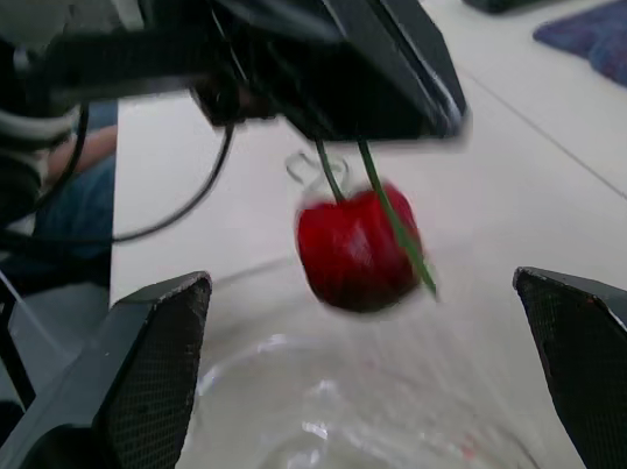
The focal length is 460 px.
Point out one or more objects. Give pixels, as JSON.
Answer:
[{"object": "stem", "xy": [392, 214]}]

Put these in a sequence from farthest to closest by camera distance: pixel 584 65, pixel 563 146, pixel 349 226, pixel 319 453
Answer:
pixel 584 65, pixel 563 146, pixel 319 453, pixel 349 226

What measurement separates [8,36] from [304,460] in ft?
0.82

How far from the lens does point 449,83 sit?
6.9cm

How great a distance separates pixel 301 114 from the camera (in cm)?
9.3

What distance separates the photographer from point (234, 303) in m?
0.33

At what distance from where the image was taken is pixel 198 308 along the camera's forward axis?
0.10 meters

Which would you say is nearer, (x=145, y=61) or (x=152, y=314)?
(x=152, y=314)

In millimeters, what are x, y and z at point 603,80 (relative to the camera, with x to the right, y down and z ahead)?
(283, -150, 438)

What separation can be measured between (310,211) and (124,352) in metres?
0.05

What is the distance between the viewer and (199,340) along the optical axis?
9.8 cm

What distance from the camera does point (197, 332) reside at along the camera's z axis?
0.10 m

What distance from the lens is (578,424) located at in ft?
0.25

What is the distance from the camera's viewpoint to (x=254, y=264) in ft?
1.15

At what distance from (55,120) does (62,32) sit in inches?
2.56

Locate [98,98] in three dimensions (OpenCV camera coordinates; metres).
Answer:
(-0.055, -0.035, 0.117)

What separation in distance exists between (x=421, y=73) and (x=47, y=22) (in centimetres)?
19.4

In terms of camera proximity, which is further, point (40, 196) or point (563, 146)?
point (563, 146)
